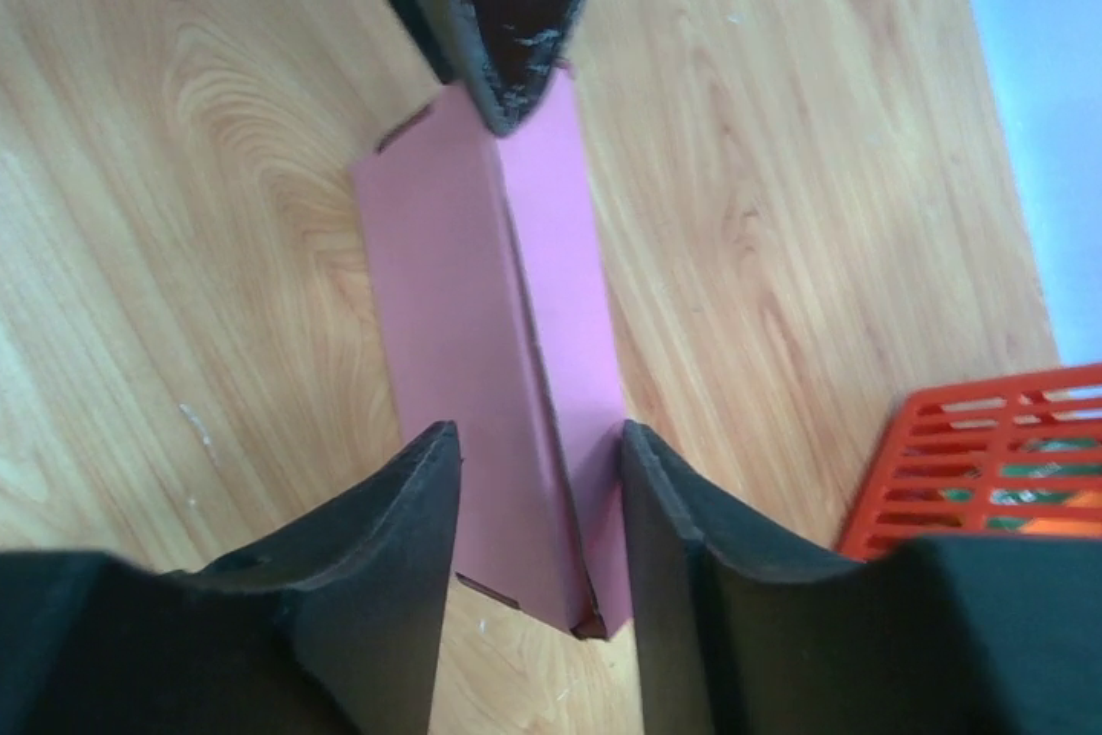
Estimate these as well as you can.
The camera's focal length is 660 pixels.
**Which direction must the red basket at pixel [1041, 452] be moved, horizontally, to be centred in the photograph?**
left

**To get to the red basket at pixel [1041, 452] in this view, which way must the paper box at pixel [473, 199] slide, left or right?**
right

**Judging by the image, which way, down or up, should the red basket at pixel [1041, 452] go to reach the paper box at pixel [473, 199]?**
up

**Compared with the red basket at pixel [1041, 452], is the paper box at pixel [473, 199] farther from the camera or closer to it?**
closer

